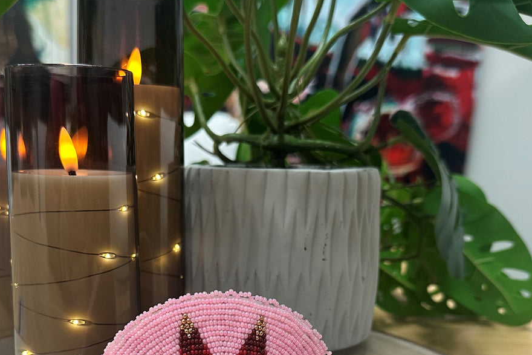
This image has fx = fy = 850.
How long is the textured planter @ <288, 241> in actual size?
=> Roughly 4 in.
what is distance of the textured planter @ <288, 241> to the camera
=> Roughly 17 in.
